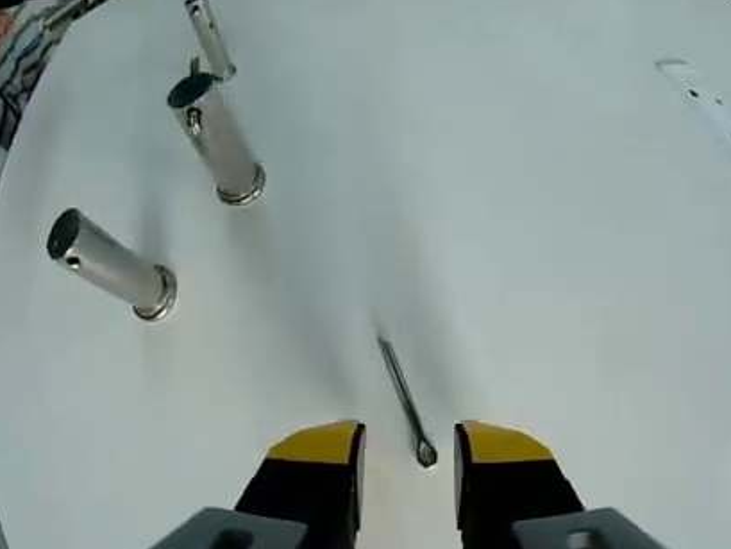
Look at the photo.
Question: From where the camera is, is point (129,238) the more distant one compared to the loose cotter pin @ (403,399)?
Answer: yes

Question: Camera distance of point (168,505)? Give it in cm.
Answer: 12.4 centimeters

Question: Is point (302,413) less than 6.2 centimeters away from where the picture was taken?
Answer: no

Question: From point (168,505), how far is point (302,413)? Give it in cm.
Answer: 7.7 centimeters

